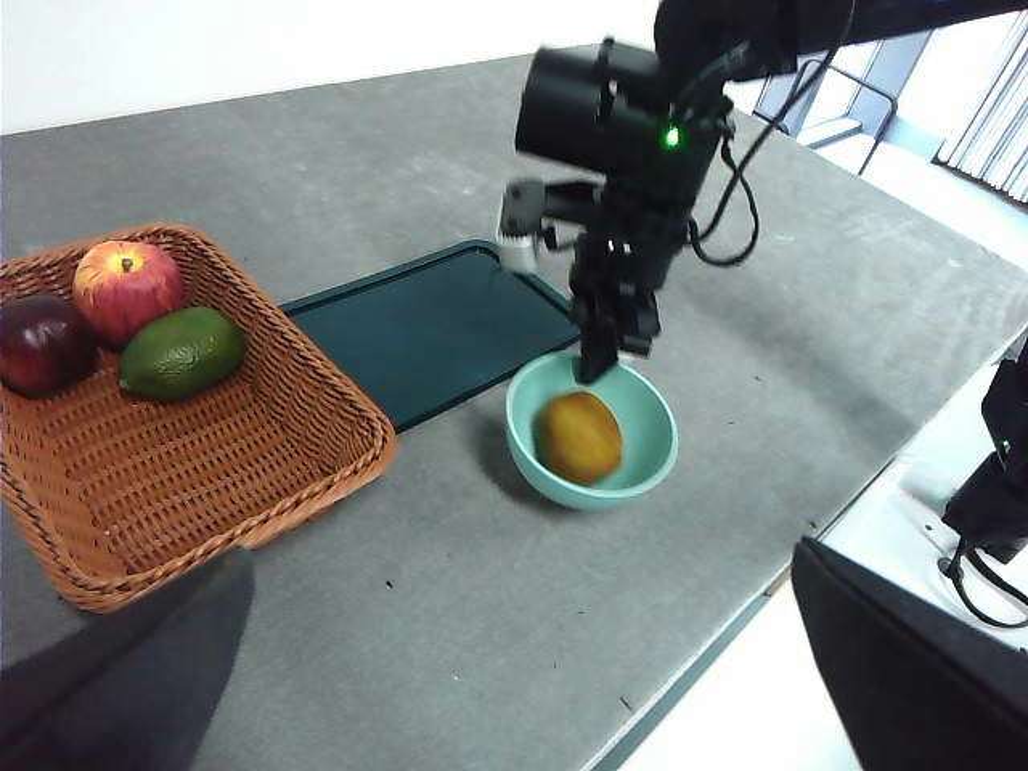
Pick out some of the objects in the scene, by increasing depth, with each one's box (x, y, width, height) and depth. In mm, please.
- brown wicker basket: [0, 223, 397, 389], 451 mm
- red apple: [0, 296, 96, 102], 464 mm
- green avocado: [119, 307, 127, 95], 482 mm
- red apple: [72, 241, 113, 108], 488 mm
- orange-brown round fruit: [536, 390, 87, 95], 496 mm
- mint green bowl: [506, 352, 172, 157], 531 mm
- dark green tray: [283, 241, 295, 189], 621 mm

